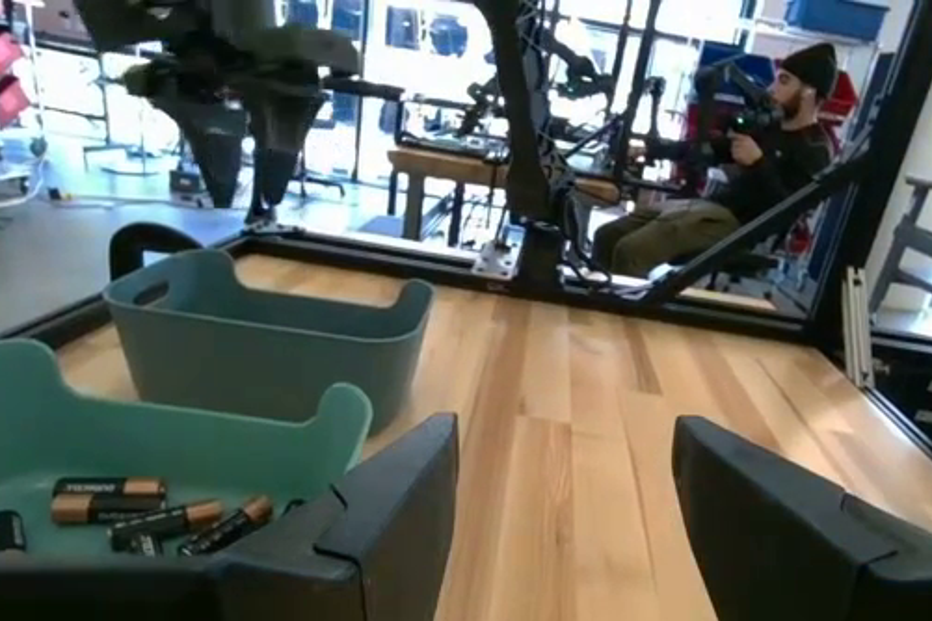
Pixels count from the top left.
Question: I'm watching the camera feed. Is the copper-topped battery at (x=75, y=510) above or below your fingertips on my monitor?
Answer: Below

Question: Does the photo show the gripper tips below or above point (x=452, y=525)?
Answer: Above

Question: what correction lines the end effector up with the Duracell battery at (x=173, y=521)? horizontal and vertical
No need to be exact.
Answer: 181 mm to the left; 130 mm down

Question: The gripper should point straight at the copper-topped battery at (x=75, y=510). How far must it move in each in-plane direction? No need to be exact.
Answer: 230 mm to the left; 124 mm down

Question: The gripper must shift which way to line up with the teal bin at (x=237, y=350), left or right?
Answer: Left

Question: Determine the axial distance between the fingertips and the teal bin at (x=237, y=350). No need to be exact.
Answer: Around 253 mm

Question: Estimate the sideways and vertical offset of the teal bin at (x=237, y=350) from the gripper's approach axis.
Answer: 185 mm to the left; 78 mm down

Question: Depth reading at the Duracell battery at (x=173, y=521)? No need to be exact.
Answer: Around 297 mm

